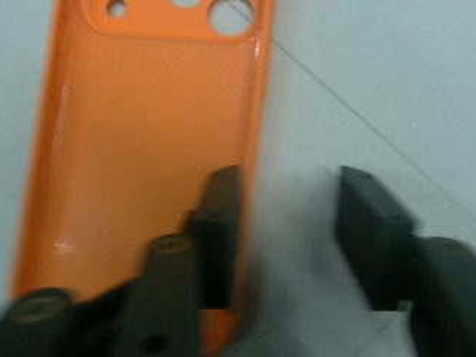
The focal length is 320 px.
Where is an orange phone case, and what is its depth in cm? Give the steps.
Pixel: (153, 87)
Opposite edges: (36, 134), (253, 163)
Span in the image = √((253 − 36)² + (163 − 134)²) = 219 px
Actual span ≈ 7.8 cm
Depth = focal length × actual span / span in the image = 320 × 7.8 / 219 = 11.4 cm
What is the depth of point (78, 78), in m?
0.120
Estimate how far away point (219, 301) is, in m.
0.074
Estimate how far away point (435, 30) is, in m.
0.113
